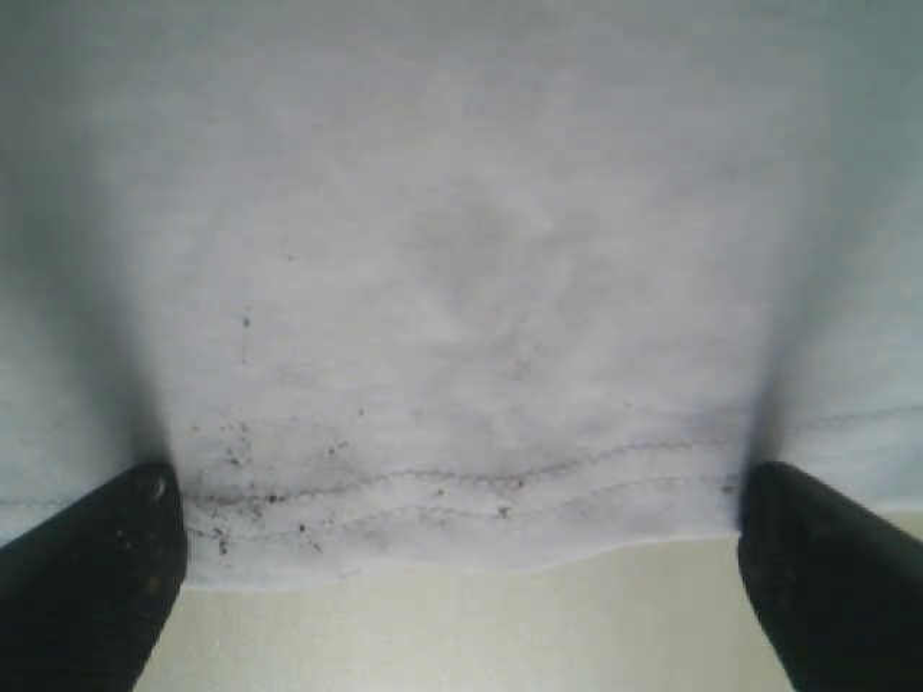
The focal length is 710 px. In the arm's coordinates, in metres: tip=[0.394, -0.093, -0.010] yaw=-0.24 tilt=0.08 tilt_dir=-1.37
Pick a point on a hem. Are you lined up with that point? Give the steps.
Hem: pixel (463, 490)
Spot straight below the gripper: (468, 520)
Gap right in the image ≈ 0.000 m
Gap up in the image ≈ 0.005 m
Image right, in the arm's axes = (cos(yaw), sin(yaw)) = (cos(-0.24), sin(-0.24)) = (0.971, -0.238)
Image up, in the arm's axes = (-sin(yaw), cos(yaw)) = (0.238, 0.971)
Move = gap right × image right + gap up × image up = 0.000 × (0.971, -0.238) + 0.005 × (0.238, 0.971) = (0.001, 0.005) m
Target = tip + move = (0.394, -0.093) + (0.001, 0.005) = (0.395, -0.088) m
Length of the move = √(0.001² + 0.005²) = 0.005 m
Lined up (within 0.02 m)? 0.005 < 0.02, so yes
